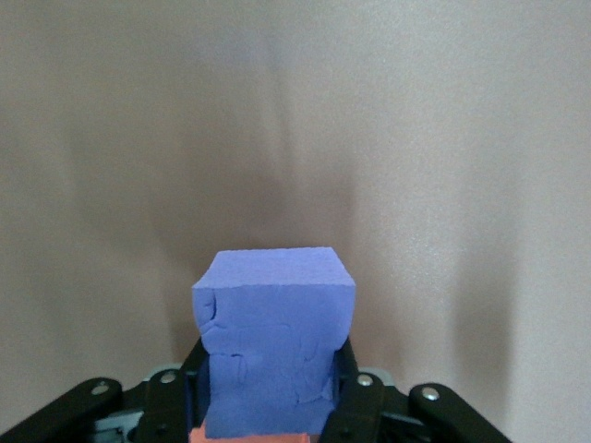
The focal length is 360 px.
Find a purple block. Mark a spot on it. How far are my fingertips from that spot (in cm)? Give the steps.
Where the fingertips would meet: at (275, 360), depth ≈ 16.4 cm
Purple block: at (273, 308), depth ≈ 13.0 cm
Forward = object depth - fingertip depth = 13.0 - 16.4 = -3.4 cm
Right of the fingertips ≈ 0.1 cm
Down from the fingertips ≈ -3.2 cm
Distance = sqrt(forward^2 + right^2 + down^2) = sqrt((-3.4)^2 + 0.1^2 + (-3.2)^2) = 4.7 cm
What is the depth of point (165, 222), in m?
0.19
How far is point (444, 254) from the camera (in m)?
0.19
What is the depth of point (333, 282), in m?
0.13
